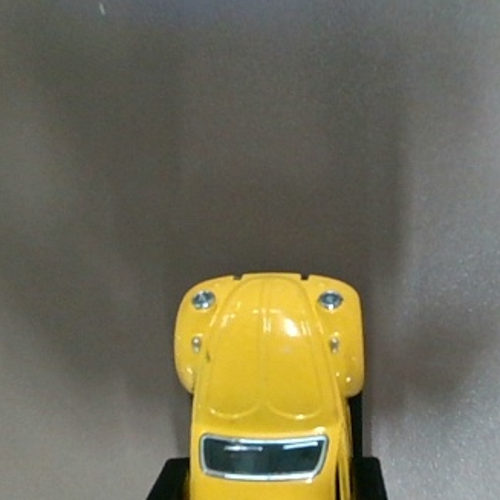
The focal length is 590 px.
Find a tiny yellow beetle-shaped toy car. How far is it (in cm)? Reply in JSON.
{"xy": [269, 451], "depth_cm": 12.8}
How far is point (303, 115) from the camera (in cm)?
15.0
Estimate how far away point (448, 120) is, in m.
0.15
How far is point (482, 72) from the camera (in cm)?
14.4
